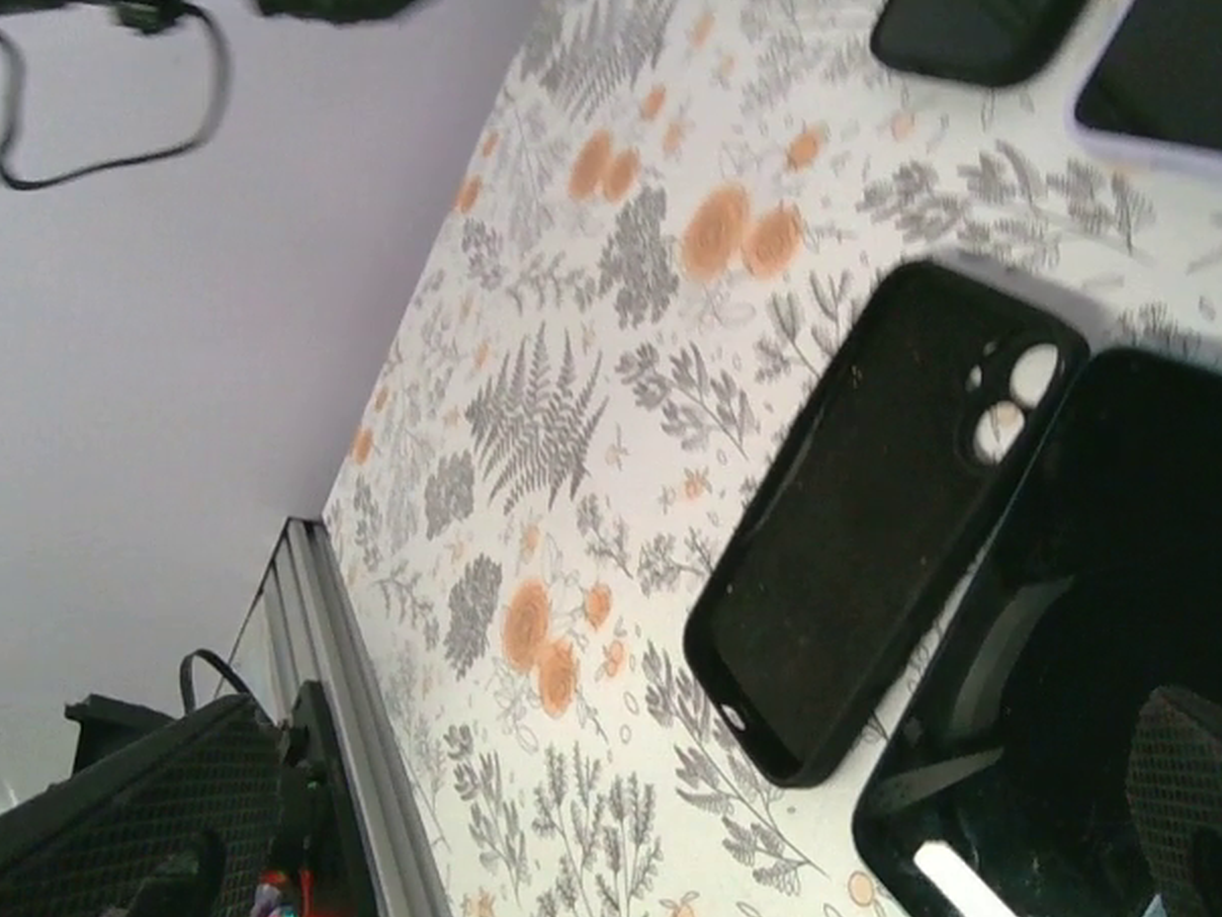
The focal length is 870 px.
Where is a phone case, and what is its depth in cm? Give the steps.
Pixel: (972, 286)
Endpoints: (733, 734), (1016, 274)
Apparent span = sqrt((1016 - 733)^2 + (734 - 274)^2) = 540 px
True span ≈ 16.1 cm
Distance = focal length * true span / apparent span = 870 * 16.1 / 540 = 25.9 cm
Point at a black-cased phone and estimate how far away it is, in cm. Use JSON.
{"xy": [984, 3], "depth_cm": 26.7}
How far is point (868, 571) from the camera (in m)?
0.25
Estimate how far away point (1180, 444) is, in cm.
18.8
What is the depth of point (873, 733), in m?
0.24
